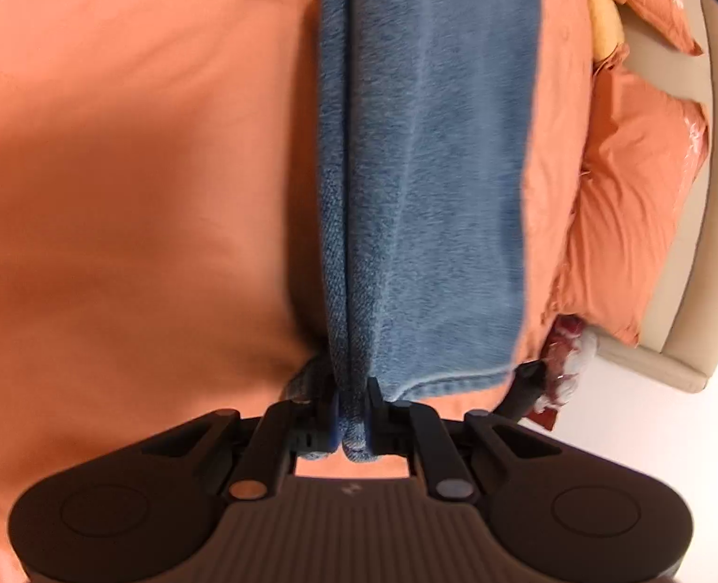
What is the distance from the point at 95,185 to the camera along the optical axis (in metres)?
0.08

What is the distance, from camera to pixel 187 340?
0.12 meters

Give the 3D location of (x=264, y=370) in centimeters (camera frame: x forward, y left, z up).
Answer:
(15.5, 4.4, -3.6)

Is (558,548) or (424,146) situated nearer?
(558,548)

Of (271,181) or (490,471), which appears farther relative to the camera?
(271,181)

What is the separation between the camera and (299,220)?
14.3 centimetres

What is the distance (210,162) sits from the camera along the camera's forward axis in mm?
108

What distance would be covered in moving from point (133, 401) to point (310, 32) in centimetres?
16.5

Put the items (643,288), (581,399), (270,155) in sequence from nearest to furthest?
(270,155) → (643,288) → (581,399)

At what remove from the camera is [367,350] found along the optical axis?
123 millimetres

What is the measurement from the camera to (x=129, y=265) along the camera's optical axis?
99 millimetres

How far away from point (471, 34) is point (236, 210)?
0.16 metres

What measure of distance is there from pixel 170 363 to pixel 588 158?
0.81m

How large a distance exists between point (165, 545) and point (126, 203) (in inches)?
3.91

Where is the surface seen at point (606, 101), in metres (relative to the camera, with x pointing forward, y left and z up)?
(0.524, -0.534, 0.419)

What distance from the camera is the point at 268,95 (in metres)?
0.11

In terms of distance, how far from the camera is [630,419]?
0.97 meters

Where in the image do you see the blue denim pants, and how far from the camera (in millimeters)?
(427, 177), 180 millimeters

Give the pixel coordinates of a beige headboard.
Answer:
(694, 270)
